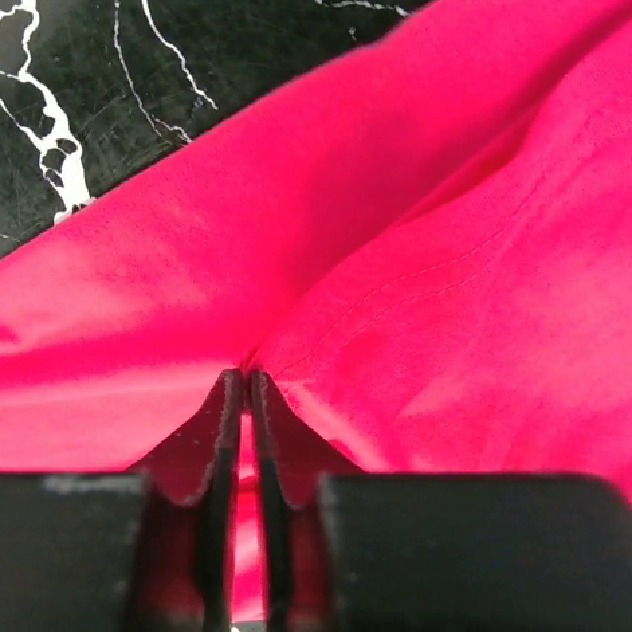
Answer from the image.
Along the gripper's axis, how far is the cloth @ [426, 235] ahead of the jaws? The cloth @ [426, 235]: 2.7 cm.
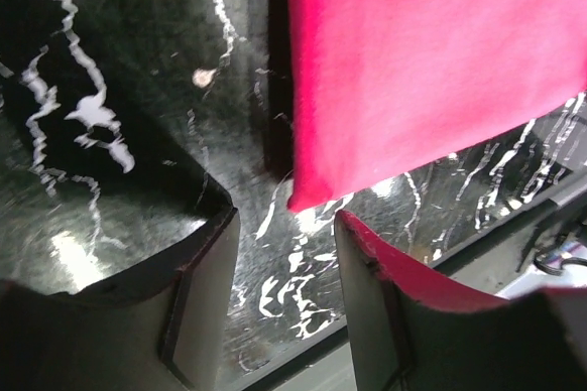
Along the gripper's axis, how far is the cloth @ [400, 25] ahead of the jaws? The cloth @ [400, 25]: 3.2 cm.
